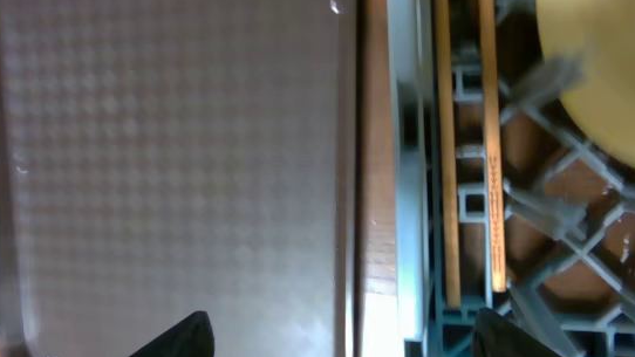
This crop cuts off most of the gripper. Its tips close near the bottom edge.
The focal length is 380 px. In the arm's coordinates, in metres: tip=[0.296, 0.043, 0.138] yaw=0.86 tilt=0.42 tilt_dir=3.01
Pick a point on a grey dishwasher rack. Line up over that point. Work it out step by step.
Grey dishwasher rack: pixel (415, 231)
Going straight down, the gripper lands at: (391, 245)
Error right in the image ≈ 0.017 m
Error up in the image ≈ 0.023 m
Image right, in the arm's axes = (cos(yaw), sin(yaw)) = (cos(0.86), sin(0.86)) = (0.652, 0.758)
Image up, in the arm's axes = (-sin(yaw), cos(yaw)) = (-0.758, 0.652)
Move = error right × image right + error up × image up = 0.017 × (0.652, 0.758) + 0.023 × (-0.758, 0.652) = (-0.006, 0.028) m
Goal = tip + move = (0.296, 0.043) + (-0.006, 0.028) = (0.290, 0.071) m
Length of the move = √((-0.006)² + 0.028²) = 0.029 m
Lined up before moving (within 0.02 m)? 0.029 ≥ 0.02, so no
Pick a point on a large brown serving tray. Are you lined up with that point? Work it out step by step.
Large brown serving tray: pixel (164, 171)
Going straight down, the gripper lands at: (391, 245)
Error right in the image ≈ -0.158 m
Error up in the image ≈ 0.044 m
Image right, in the arm's axes = (cos(yaw), sin(yaw)) = (cos(0.86), sin(0.86)) = (0.652, 0.758)
Image up, in the arm's axes = (-sin(yaw), cos(yaw)) = (-0.758, 0.652)
Move = error right × image right + error up × image up = -0.158 × (0.652, 0.758) + 0.044 × (-0.758, 0.652) = (-0.136, -0.091) m
Goal = tip + move = (0.296, 0.043) + (-0.136, -0.091) = (0.160, -0.048) m
Length of the move = √((-0.136)² + (-0.091)²) = 0.164 m
Lined up (within 0.02 m)? 0.164 ≥ 0.02, so no
